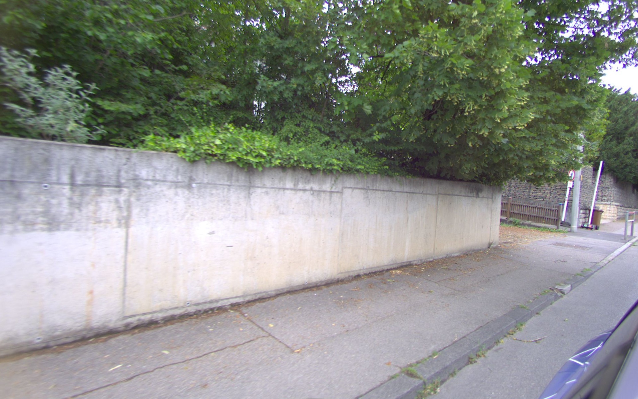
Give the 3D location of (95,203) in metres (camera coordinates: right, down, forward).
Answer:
(-1.84, 0.06, 2.77)

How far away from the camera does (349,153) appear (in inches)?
220

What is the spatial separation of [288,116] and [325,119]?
2.19ft

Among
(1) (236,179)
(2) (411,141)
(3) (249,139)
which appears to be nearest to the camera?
(1) (236,179)

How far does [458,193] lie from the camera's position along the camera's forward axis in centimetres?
695

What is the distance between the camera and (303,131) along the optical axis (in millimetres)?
5040

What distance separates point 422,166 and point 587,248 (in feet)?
20.8

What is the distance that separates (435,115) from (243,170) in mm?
2431

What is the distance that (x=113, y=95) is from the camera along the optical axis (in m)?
4.37

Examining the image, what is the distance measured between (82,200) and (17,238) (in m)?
0.48

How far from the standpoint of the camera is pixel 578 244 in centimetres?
984

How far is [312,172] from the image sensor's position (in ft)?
14.1

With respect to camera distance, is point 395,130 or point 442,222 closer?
point 395,130

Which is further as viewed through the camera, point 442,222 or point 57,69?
point 442,222

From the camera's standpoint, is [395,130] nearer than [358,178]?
No

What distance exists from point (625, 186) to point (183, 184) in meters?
30.8

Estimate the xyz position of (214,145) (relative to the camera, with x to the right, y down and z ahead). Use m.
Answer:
(-1.05, -0.51, 3.46)

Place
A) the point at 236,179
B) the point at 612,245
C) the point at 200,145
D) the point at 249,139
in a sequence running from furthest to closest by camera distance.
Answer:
the point at 612,245, the point at 249,139, the point at 236,179, the point at 200,145

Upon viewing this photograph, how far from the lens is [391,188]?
5477mm

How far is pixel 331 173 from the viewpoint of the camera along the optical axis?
4551 mm

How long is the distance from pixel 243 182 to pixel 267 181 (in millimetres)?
311

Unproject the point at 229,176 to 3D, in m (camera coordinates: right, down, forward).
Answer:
(-0.92, -0.20, 3.55)

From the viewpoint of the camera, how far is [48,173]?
8.42 feet
